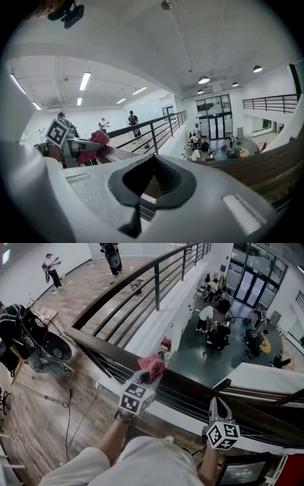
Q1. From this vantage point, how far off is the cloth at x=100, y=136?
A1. 0.23 m

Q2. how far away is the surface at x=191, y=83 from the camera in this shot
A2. 5.42 m

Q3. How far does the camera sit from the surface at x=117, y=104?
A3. 6.36 m

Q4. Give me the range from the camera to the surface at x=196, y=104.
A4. 6.43 m

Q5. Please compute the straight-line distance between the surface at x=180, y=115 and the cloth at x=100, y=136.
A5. 4.99 m

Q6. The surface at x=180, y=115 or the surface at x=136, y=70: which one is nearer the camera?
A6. the surface at x=136, y=70

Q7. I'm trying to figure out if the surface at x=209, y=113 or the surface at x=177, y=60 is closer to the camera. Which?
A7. the surface at x=177, y=60

